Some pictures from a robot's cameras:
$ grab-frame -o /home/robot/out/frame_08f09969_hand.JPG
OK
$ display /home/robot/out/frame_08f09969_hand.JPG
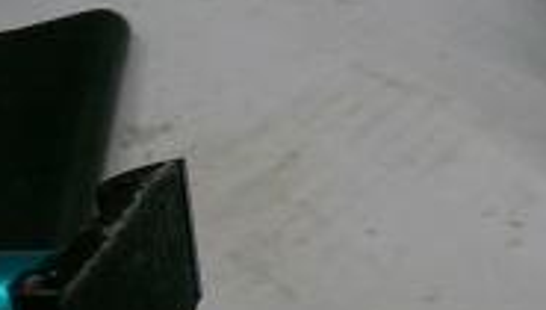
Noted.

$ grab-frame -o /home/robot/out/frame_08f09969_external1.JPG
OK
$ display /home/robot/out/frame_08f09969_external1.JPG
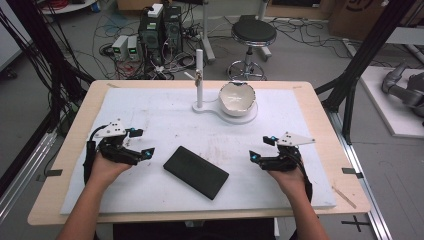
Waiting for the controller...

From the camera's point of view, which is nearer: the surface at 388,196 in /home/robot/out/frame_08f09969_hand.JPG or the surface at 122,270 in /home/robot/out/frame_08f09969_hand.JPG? Between the surface at 388,196 in /home/robot/out/frame_08f09969_hand.JPG and the surface at 122,270 in /home/robot/out/frame_08f09969_hand.JPG, the one that comes first in depth is the surface at 122,270 in /home/robot/out/frame_08f09969_hand.JPG.
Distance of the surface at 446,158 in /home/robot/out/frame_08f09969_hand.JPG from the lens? Looking through the camera, the surface at 446,158 in /home/robot/out/frame_08f09969_hand.JPG is about 0.221 metres away.
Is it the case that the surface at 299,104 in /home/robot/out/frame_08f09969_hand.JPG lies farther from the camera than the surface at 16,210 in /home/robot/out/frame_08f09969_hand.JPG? Yes.
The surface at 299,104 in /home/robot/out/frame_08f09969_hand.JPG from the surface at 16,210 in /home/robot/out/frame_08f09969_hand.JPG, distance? Measured point to point, the surface at 299,104 in /home/robot/out/frame_08f09969_hand.JPG and the surface at 16,210 in /home/robot/out/frame_08f09969_hand.JPG are 0.107 metres apart.
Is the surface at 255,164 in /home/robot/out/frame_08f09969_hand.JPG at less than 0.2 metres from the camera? No.
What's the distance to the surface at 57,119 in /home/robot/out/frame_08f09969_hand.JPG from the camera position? The distance from the camera to the surface at 57,119 in /home/robot/out/frame_08f09969_hand.JPG comes out to 0.248 metres.
